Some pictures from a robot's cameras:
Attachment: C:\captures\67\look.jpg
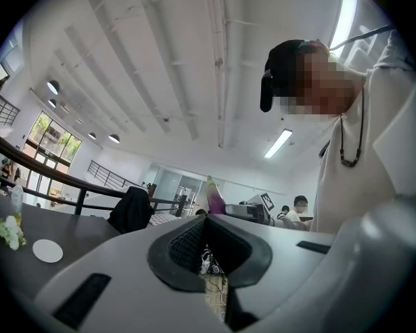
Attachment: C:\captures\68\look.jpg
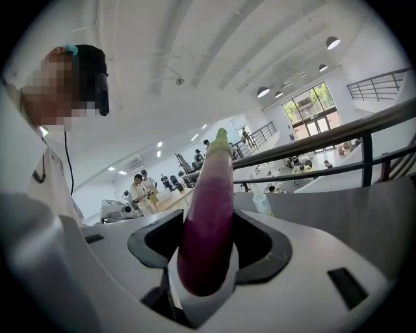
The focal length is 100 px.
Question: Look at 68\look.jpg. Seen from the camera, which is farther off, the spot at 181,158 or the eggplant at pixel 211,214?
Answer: the spot at 181,158

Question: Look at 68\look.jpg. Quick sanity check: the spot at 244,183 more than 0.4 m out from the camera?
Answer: yes

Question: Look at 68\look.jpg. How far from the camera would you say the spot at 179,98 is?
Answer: approximately 2.89 m

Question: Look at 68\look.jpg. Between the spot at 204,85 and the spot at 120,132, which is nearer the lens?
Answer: the spot at 120,132

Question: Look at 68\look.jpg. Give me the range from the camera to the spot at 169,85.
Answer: approximately 2.40 m

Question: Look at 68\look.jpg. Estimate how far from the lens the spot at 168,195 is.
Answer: approximately 2.34 m

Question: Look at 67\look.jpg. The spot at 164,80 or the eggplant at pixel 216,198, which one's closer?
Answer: the eggplant at pixel 216,198

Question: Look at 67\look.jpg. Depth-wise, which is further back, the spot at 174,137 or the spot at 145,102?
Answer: the spot at 174,137

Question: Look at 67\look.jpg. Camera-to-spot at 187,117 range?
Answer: approximately 3.11 m

